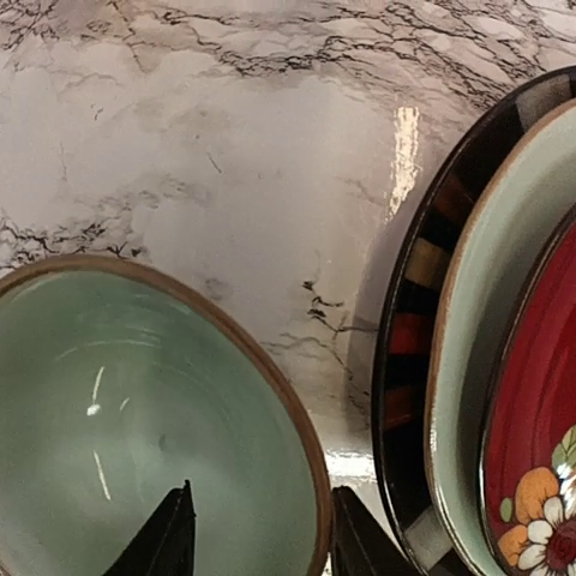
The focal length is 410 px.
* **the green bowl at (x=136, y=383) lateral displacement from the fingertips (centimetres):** 4.5 left
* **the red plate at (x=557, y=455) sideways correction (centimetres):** 9.7 right
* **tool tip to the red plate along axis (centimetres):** 0.8
